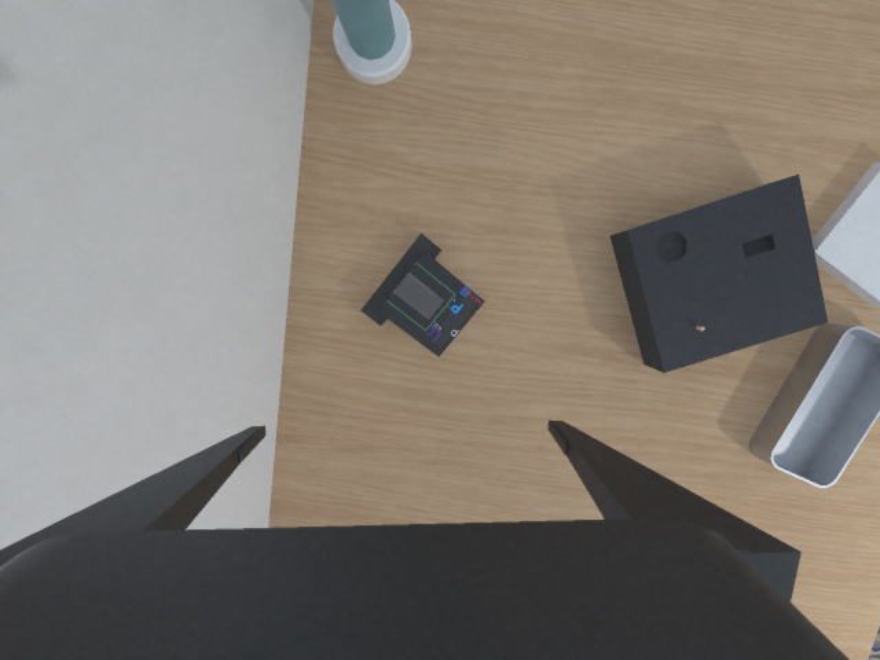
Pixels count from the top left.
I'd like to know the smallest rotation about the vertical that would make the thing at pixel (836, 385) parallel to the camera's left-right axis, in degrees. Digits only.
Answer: 66
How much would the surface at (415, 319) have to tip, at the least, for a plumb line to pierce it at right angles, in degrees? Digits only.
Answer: 10
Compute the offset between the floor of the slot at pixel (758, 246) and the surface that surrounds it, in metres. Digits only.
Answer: 0.01
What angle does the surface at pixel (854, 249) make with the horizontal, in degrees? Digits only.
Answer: 0
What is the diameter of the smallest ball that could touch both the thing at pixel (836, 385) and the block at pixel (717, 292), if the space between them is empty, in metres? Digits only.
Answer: 0.04
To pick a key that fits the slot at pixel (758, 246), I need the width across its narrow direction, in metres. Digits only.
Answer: 0.02
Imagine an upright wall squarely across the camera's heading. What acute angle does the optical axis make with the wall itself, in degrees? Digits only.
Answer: 8
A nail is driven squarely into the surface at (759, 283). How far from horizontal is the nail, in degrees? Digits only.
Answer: 90
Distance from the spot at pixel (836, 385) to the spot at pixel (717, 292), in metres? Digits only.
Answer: 0.24
